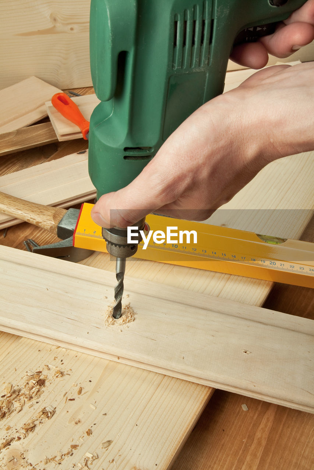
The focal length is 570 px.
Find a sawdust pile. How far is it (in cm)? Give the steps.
Position in the image: (123, 317)
Edge pixels: (104, 318), (136, 313)
Span in pixels = √((136 - 104)² + (318 - 313)²) = 32 px
True span ≈ 3.0 cm
Depth = focal length × true span / span in pixels = 570 × 3.0 / 32 = 53.4 cm
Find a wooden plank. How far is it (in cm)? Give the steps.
Position in the image: (66, 124)
Edge pixels: (55, 131), (96, 96)
Span in pixels = √((96 - 55)² + (131 - 96)²) = 54 px
True span ≈ 7.1 cm
Depth = focal length × true span / span in pixels = 570 × 7.1 / 54 = 74.9 cm
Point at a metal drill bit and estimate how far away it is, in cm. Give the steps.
Position in the image: (119, 287)
Edge pixels: (116, 318), (121, 258)
Span in pixels = √((121 - 116)² + (318 - 258)²) = 60 px
True span ≈ 5.7 cm
Depth = focal length × true span / span in pixels = 570 × 5.7 / 60 = 54.1 cm
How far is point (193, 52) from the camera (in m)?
0.43
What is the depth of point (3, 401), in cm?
49.4
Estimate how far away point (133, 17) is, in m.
0.41
